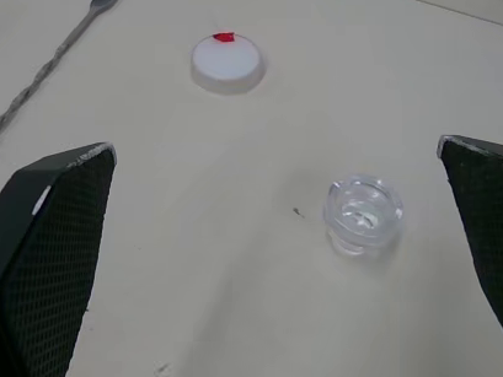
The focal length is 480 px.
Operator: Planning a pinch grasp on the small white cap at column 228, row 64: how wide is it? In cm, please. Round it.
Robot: approx. 4 cm
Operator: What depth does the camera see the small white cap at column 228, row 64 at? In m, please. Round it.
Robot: approx. 0.25 m
